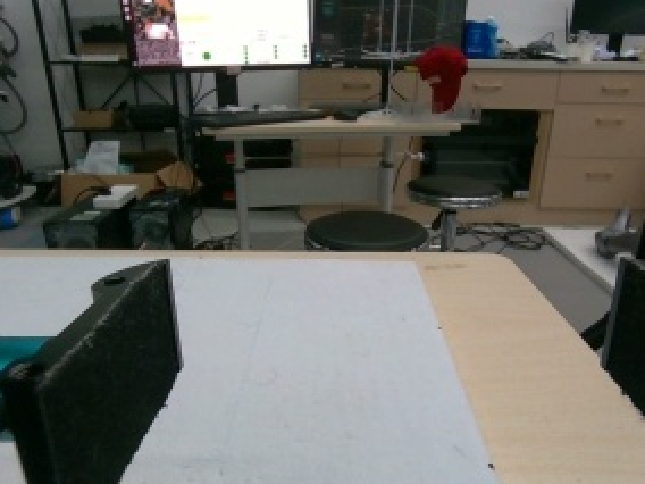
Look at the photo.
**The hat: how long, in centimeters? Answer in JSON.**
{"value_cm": 19}

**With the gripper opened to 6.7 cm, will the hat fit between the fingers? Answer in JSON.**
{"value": false}

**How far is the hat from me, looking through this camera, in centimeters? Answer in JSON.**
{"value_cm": 152}

